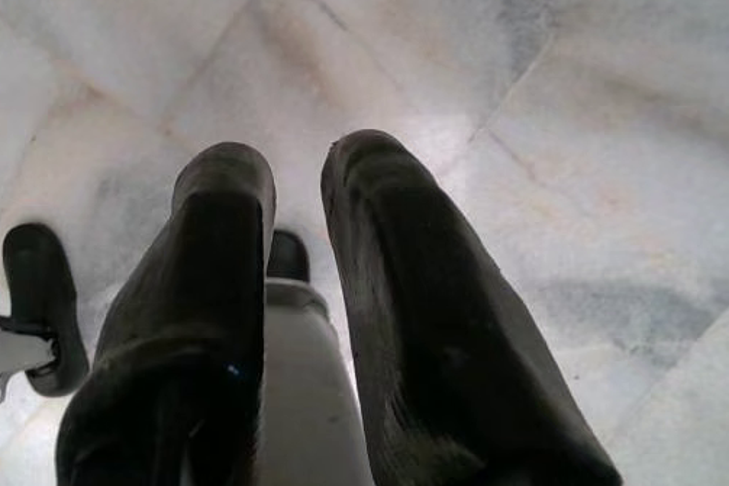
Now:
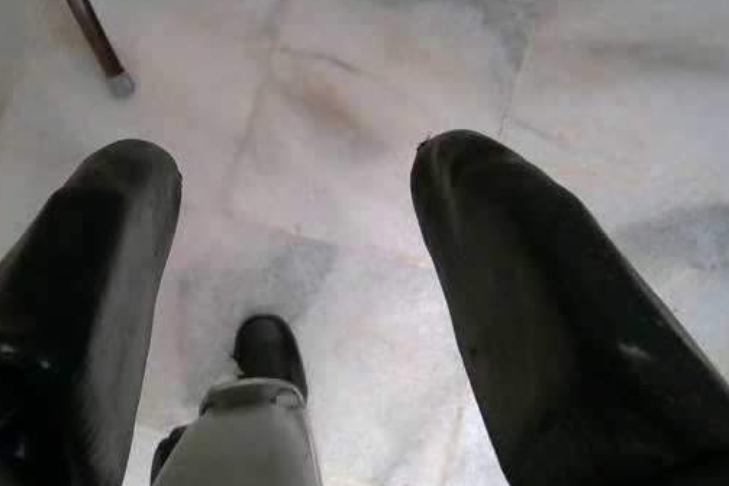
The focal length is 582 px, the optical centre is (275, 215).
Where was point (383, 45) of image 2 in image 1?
[381, 7]
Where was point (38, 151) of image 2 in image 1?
[1, 9]
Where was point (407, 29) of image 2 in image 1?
out of view
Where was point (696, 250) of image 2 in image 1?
[625, 325]
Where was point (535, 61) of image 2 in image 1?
[538, 76]
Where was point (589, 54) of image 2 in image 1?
[600, 87]
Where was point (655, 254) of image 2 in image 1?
[580, 317]
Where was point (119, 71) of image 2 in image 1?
out of view
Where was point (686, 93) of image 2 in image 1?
[688, 163]
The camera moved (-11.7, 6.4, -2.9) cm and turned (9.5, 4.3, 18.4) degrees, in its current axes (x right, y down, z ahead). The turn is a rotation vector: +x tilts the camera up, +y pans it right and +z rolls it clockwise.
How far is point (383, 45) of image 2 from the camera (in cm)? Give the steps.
Match in image 1: (381, 7)
Lens distortion: small
Without the rotation = (381, 7) rotated by (-9.5, -4.3, -18.4) degrees = (281, 96)
Disparity in x = 281 - 383 = -102 px
Pixels from centre = 281 - 275 = 6 px
Depth = (focal length * move right - pixels from centre * move ahead) / disparity = (582 * (-11.7) - 6 * (-2.9)) / (-102) = (-6809.4 - (-17.4)) / (-102) = -6792 / (-102) = 66.6 cm
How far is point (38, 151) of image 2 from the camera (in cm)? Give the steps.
Match in image 1: (1, 9)
Lens distortion: small
Without the rotation = (1, 9) rotated by (-9.5, -4.3, -18.4) degrees = (-81, 208)
Disparity in x = -81 - 38 = -119 px
Pixels from centre = -81 - 275 = -356 px
Depth = (focal length * move right - pixels from centre * move ahead) / disparity = (582 * (-11.7) - (-356) * (-2.9)) / (-119) = (-6809.4 - 1032.4) / (-119) = -7841.8 / (-119) = 65.9 cm
